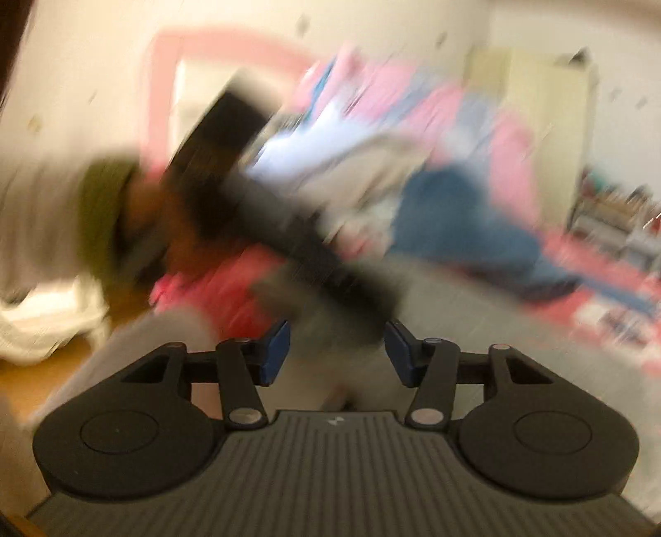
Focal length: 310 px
**Question:** Is it point (229, 212) or point (434, 417) that's farther from the camera?
**Answer:** point (229, 212)

**Question:** Does point (512, 289) lie beyond 30 inches of the camera?
**Answer:** no

**Question:** So how far is point (229, 212) from point (451, 245) in inches? A rough figure will do.
**Answer:** 15 inches

**Question:** Find the distance between point (193, 250) and the camera. Give it in inches. A rough figure will do.
**Answer:** 8 inches

